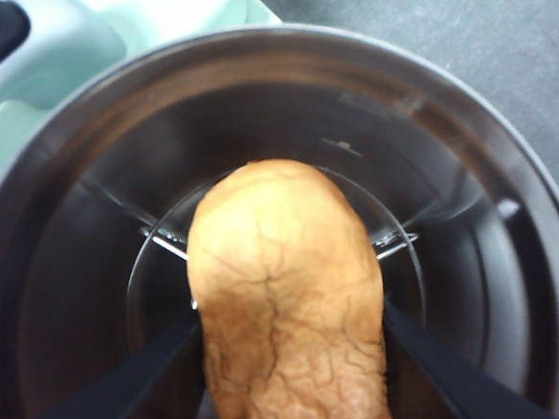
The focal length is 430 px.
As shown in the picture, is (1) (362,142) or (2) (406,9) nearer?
(1) (362,142)

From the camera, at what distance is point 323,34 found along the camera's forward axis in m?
0.107

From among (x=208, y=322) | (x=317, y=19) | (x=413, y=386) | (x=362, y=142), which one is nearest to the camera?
(x=413, y=386)

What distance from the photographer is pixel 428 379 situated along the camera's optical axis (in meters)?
0.080

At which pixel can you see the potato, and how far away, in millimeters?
[289, 301], 105 millimeters

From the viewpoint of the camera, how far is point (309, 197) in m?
0.109

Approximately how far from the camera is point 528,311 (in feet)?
0.361

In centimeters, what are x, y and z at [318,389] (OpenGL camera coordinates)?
(0.9, -4.2, -10.2)

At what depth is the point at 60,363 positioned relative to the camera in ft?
0.419

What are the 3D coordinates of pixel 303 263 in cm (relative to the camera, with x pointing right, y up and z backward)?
(0.6, -1.3, -10.5)

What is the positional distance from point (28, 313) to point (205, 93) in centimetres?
7.6

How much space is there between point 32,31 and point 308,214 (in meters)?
0.093

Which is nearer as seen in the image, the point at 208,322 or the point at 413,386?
the point at 413,386

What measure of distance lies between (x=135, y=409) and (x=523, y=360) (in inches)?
3.72

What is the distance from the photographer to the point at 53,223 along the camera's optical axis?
0.396ft

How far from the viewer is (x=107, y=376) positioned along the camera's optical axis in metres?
0.083

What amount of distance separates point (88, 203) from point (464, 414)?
0.357ft

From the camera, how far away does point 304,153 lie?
0.141 meters
